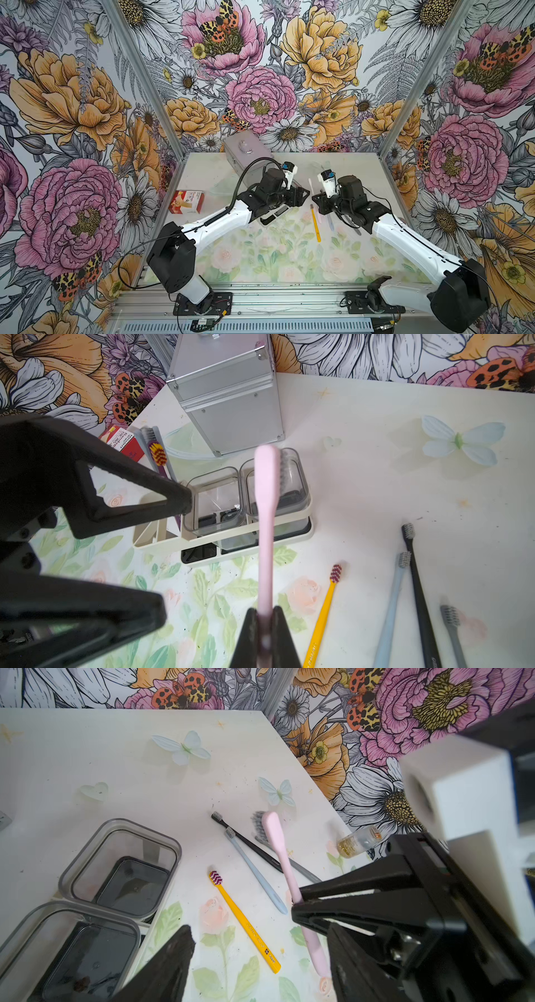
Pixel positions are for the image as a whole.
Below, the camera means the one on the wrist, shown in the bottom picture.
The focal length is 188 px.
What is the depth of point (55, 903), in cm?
14.0
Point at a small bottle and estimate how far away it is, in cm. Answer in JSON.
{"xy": [358, 841], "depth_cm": 45.5}
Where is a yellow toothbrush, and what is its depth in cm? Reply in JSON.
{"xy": [243, 919], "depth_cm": 30.3}
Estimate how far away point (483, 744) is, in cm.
6.1
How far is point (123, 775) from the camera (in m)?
0.33
